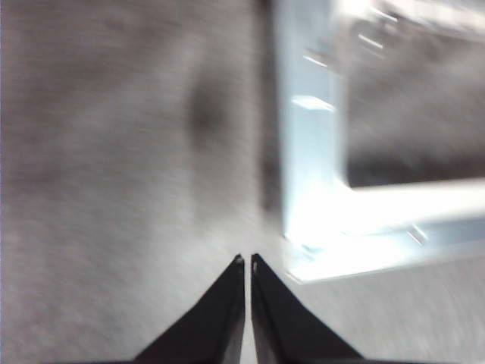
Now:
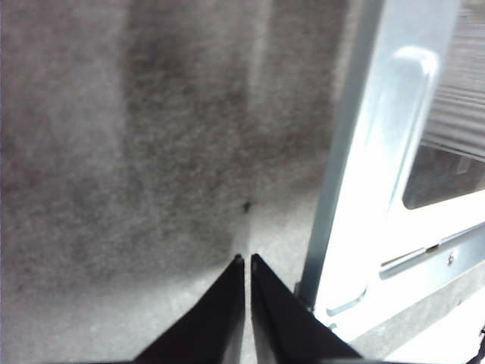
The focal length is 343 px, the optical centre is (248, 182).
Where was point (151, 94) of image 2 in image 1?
[206, 143]
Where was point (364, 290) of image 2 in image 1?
[332, 241]
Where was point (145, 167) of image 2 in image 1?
[205, 180]
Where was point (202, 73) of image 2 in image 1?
[231, 132]
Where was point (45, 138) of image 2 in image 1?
[161, 164]
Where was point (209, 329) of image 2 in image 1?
on the gripper
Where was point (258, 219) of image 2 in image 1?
[275, 217]
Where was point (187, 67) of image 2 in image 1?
[223, 130]
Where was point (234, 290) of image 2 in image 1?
on the gripper
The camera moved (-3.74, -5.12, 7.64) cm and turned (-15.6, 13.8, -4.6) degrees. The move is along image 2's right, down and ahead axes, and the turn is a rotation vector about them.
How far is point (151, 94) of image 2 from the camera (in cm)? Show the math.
Match in image 1: (206, 143)
Lens distortion: small
Corrected for the turn = (206, 143) rotated by (15.6, -13.8, 4.6) degrees = (119, 29)
Shift in y = 29 - 94 = -65 px
Pixels from centre = 29 - 182 = -153 px
Depth = (focal length · move down - pixels from centre · move ahead) / shift = (343 · (-5.12) - (-153) · 7.64) / (-65) = (-1756.16 - (-1168.92)) / (-65) = -587.24 / (-65) = 9.0 cm
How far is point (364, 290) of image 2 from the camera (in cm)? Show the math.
Match in image 1: (332, 241)
Lens distortion: small
Corrected for the turn = (332, 241) rotated by (15.6, -13.8, 4.6) degrees = (246, 149)
Shift in y = 149 - 290 = -141 px
Pixels from centre = 149 - 182 = -33 px
Depth = (focal length · move down - pixels from centre · move ahead) / shift = (343 · (-5.12) - (-33) · 7.64) / (-141) = (-1756.16 - (-252.12)) / (-141) = -1504.04 / (-141) = 10.7 cm
